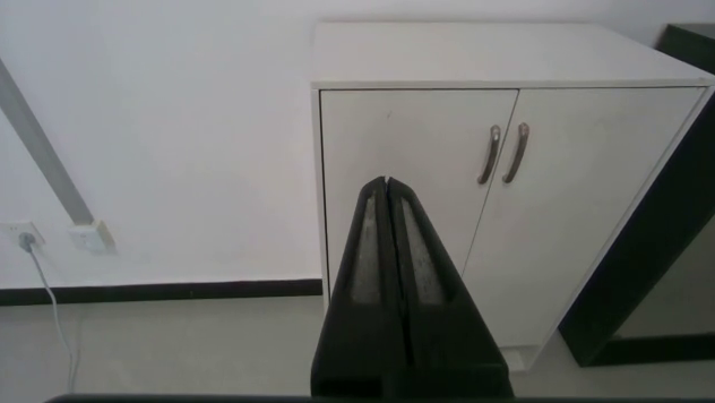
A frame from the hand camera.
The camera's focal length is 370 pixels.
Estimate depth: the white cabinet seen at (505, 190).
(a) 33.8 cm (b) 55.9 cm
b
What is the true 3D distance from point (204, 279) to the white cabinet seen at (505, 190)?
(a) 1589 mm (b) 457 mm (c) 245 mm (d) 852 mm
d
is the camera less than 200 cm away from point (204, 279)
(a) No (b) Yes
b
